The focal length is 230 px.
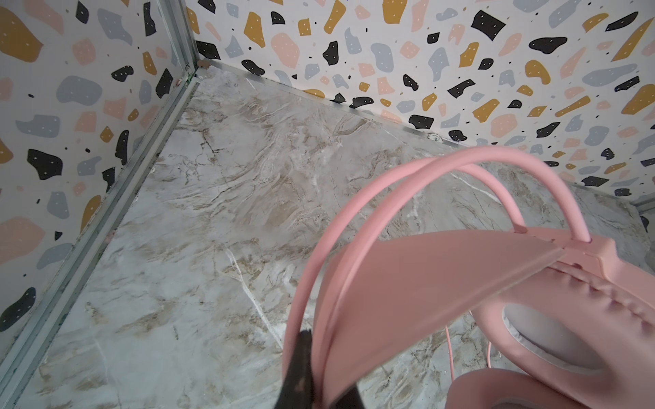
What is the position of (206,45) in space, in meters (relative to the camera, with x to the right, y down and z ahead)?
(-0.240, -0.330, 0.475)

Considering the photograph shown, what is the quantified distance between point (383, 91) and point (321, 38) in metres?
0.162

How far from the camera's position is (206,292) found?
0.320 m

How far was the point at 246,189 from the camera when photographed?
38.9 centimetres

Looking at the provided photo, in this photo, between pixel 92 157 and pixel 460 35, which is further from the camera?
pixel 460 35

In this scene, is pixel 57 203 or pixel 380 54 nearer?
pixel 57 203

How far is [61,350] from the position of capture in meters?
0.267

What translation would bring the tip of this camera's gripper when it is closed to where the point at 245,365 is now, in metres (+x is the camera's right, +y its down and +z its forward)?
(-0.100, 0.131, 0.205)

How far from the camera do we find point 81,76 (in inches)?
12.04

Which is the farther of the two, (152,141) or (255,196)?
(152,141)

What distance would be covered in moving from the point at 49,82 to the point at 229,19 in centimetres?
29.0

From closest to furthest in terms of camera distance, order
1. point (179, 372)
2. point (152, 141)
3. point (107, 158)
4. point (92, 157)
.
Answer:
point (179, 372) < point (92, 157) < point (107, 158) < point (152, 141)

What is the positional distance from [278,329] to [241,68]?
1.646 feet

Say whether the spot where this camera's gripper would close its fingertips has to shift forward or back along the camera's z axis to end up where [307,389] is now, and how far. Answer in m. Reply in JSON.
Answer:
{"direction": "back", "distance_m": 0.029}

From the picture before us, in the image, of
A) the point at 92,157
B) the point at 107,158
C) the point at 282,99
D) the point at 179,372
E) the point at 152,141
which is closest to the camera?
the point at 179,372

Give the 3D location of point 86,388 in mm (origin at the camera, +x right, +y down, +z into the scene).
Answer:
(-269, 183, 260)

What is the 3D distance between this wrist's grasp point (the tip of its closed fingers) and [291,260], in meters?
0.272

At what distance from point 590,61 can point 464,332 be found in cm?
48.0

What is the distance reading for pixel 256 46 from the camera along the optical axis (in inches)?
18.19

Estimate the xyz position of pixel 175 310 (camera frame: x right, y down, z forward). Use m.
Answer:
(-0.196, 0.117, 0.305)

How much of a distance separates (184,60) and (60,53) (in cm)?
23.1

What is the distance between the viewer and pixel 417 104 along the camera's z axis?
51.1 cm

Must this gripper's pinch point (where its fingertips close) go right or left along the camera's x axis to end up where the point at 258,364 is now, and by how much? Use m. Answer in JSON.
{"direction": "left", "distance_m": 0.084}

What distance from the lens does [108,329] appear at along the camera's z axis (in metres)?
0.283

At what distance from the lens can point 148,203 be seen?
1.139ft

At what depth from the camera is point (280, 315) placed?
1.079 ft

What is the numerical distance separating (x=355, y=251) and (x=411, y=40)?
18.73 inches
